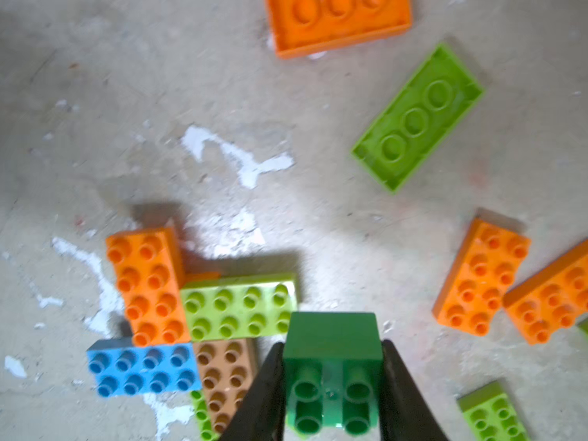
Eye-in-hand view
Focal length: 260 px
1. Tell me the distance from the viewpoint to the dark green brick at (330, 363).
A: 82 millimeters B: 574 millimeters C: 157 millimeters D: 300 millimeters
A: 82 millimeters
